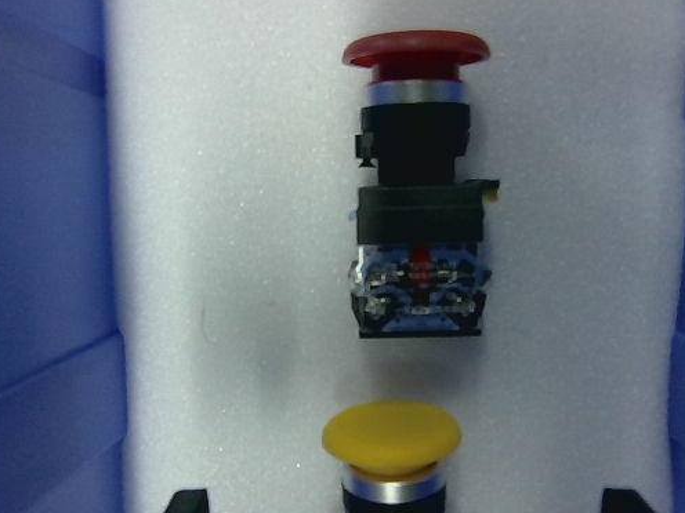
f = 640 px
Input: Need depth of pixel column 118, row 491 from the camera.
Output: about 19.9 cm
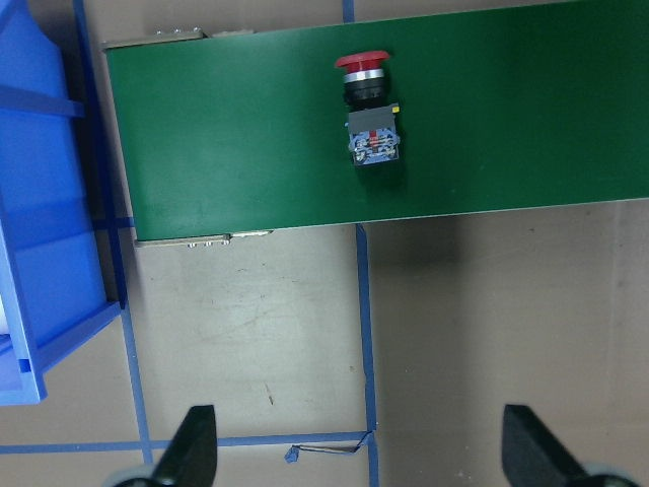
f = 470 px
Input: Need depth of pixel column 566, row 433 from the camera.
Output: about 47.7 cm
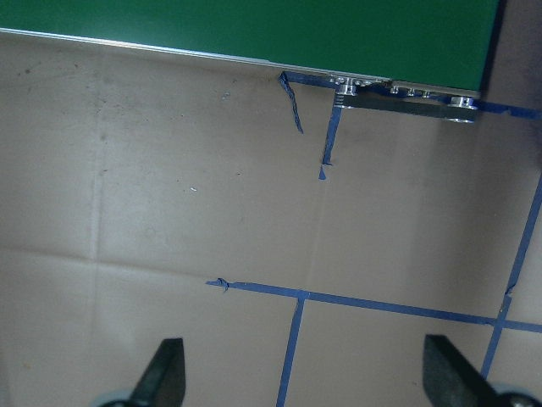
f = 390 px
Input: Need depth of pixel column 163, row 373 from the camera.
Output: about 12.0 cm
